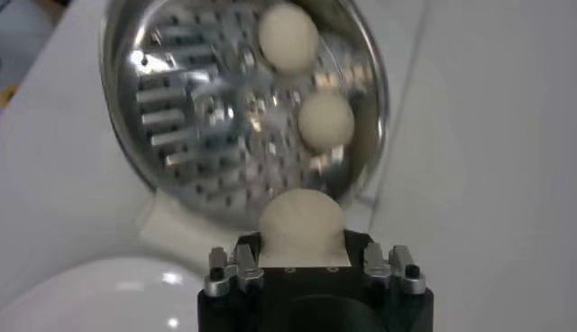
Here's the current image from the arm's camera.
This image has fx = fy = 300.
From this vantage point, how far off is the steamer at (181, 108)? A rough figure will do.
Answer:
32 cm
With the point at (517, 194) as zero, what's the depth of the point at (397, 170)? A rough figure will do.
Answer:
20 cm
So how far away from us is the point at (18, 290) in this picture? A rough figure will do.
Answer:
36 cm
